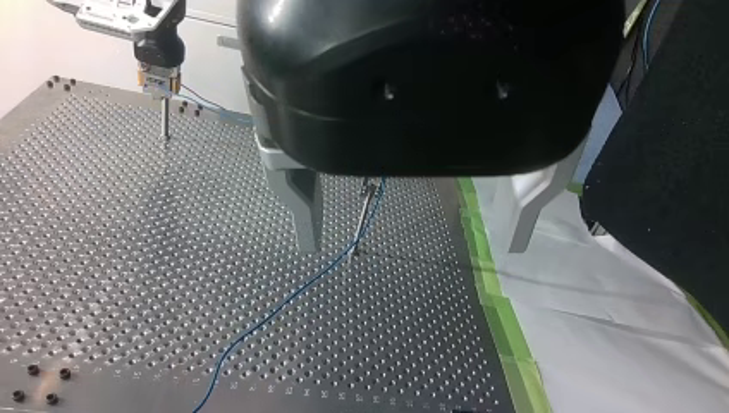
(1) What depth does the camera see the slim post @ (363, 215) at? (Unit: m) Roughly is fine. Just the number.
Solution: 0.77
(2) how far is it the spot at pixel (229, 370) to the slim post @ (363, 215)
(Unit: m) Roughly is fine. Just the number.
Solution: 0.29
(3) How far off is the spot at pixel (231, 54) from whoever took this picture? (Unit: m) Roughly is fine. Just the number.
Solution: 1.46
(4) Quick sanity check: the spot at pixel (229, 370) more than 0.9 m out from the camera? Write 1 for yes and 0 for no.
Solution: 0
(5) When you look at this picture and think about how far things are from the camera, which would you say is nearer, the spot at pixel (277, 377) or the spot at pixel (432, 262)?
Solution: spot at pixel (277, 377)
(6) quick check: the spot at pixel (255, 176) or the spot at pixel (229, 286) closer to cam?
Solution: spot at pixel (229, 286)
